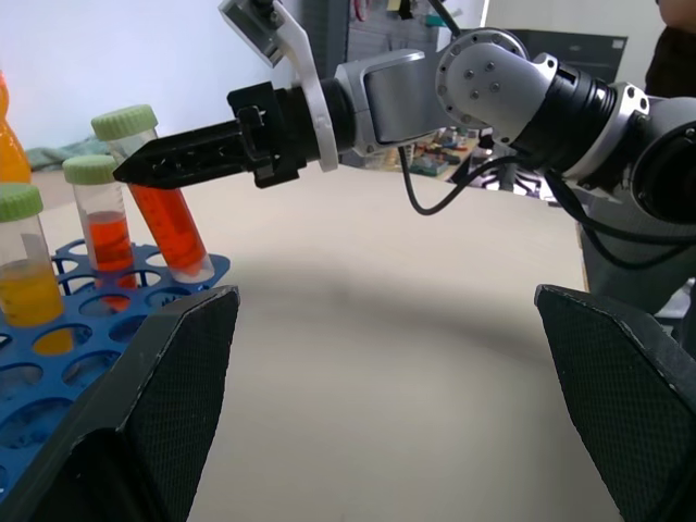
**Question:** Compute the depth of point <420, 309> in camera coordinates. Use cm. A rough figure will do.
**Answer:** Roughly 37 cm

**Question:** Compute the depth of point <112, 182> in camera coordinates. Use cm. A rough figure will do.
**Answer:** Roughly 26 cm

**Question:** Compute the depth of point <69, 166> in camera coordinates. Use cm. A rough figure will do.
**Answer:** Roughly 25 cm

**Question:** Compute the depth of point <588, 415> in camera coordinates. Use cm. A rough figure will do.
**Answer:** Roughly 8 cm

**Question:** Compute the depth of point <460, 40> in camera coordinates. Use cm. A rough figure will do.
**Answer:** Roughly 24 cm

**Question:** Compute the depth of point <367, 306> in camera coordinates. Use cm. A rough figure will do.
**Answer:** Roughly 37 cm

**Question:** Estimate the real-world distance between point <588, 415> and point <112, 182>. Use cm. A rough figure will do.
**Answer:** Roughly 28 cm

